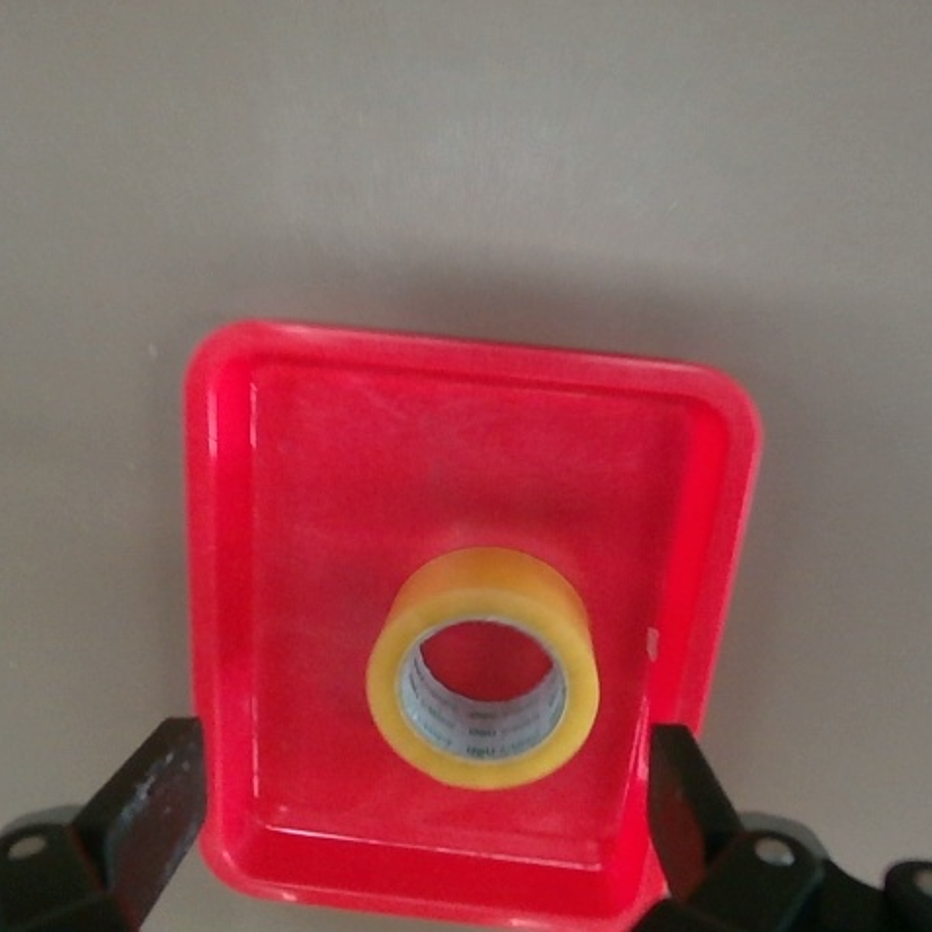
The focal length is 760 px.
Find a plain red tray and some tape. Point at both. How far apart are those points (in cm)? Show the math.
Plain red tray: pixel (354, 454), depth ≈ 38.6 cm
Tape: pixel (471, 745), depth ≈ 38.7 cm
Offset across the image ≈ 16.1 cm
Depth offset = 38.7 - 38.6 = 0.1 cm
Distance = √(offset across the image² + depth offset²) = √(16.1² + 0.1²) = 16.1 cm
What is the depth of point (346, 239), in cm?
35.7
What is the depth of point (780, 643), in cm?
40.4
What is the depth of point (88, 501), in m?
0.404
